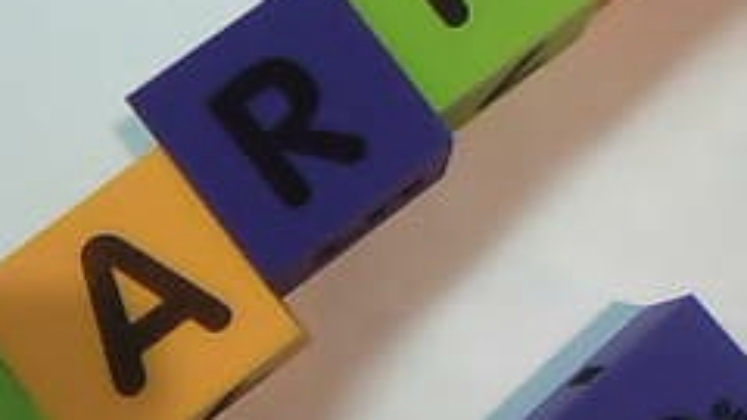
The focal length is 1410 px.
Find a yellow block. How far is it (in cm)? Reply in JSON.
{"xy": [132, 315], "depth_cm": 28.9}
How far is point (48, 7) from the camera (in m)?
0.352
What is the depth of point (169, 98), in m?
0.299
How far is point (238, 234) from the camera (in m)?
0.296
